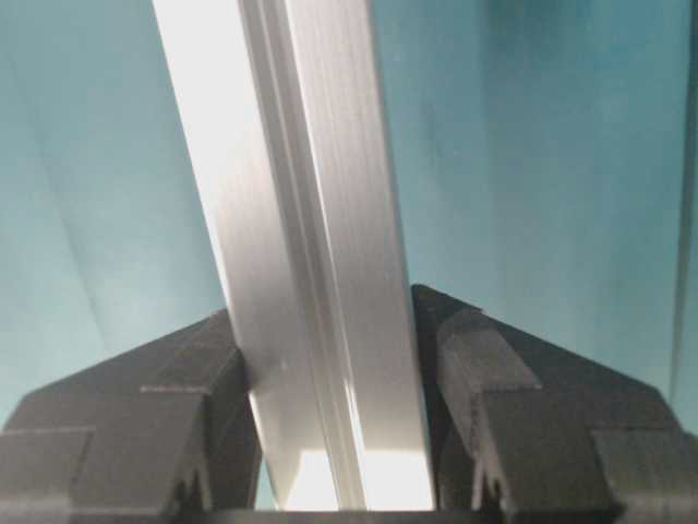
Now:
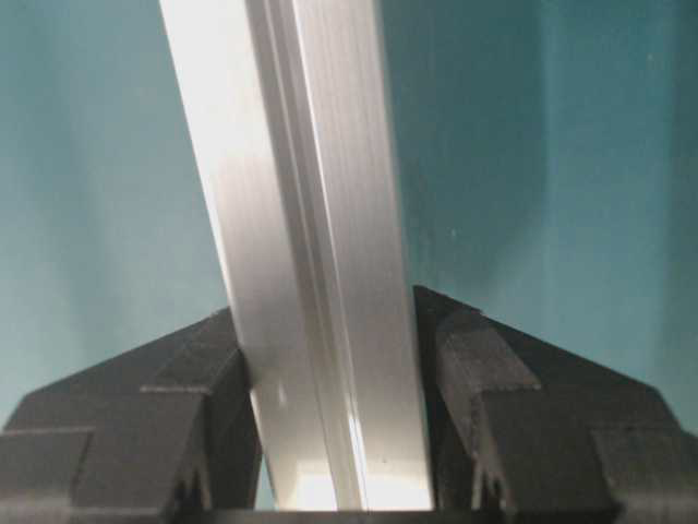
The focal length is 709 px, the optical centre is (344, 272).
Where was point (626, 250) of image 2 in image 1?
[573, 146]
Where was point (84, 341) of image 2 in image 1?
[195, 220]
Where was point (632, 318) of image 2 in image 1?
[580, 197]
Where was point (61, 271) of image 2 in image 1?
[181, 168]
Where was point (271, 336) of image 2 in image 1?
moved
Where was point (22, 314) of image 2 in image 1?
[153, 200]
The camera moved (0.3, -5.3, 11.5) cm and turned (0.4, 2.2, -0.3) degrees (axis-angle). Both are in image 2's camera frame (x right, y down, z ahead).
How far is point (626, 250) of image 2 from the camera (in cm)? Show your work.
Match in image 1: (573, 146)
Lens distortion: small
With the camera's turn undone = (573, 146) rotated by (-0.4, -2.2, 0.3) degrees = (544, 154)
Shift in y = 154 - 250 = -96 px
Pixels from centre = 154 - 272 = -118 px
Depth = (focal length * move down - pixels from centre * move ahead) / shift = (709 * (-5.3) - (-118) * 11.5) / (-96) = (-3757.7 - (-1357)) / (-96) = -2400.7 / (-96) = 25.0 cm
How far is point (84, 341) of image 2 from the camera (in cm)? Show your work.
Match in image 1: (195, 220)
Lens distortion: small
With the camera's turn undone = (195, 220) rotated by (-0.4, -2.2, 0.3) degrees = (167, 224)
Shift in y = 224 - 341 = -117 px
Pixels from centre = 224 - 272 = -48 px
Depth = (focal length * move down - pixels from centre * move ahead) / shift = (709 * (-5.3) - (-48) * 11.5) / (-117) = (-3757.7 - (-552)) / (-117) = -3205.7 / (-117) = 27.4 cm
